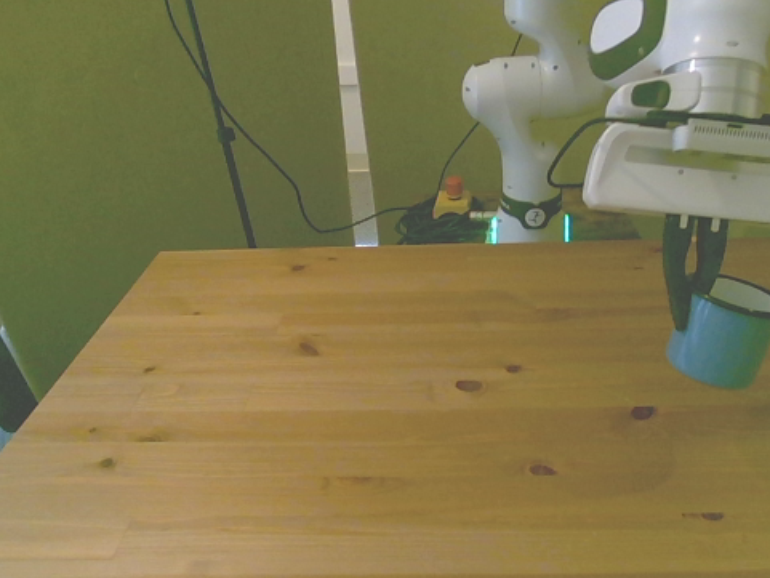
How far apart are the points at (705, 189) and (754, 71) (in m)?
0.101
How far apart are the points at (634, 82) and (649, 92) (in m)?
0.089
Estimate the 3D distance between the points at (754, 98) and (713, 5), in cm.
8.3
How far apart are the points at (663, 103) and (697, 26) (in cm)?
7.0
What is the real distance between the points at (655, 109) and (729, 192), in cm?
9.6
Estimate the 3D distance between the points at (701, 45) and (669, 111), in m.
0.059
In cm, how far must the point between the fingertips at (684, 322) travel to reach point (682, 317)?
1.3
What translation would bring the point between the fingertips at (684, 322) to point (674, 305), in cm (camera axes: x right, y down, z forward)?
-1.1, -1.6, -0.6
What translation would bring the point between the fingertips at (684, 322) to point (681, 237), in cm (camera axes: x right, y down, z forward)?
-0.7, -7.4, -1.1
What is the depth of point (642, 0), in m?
0.563
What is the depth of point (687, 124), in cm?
54.0
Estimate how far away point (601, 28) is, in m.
0.610
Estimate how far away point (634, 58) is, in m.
0.580
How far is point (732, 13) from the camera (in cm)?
51.3
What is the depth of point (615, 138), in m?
0.541
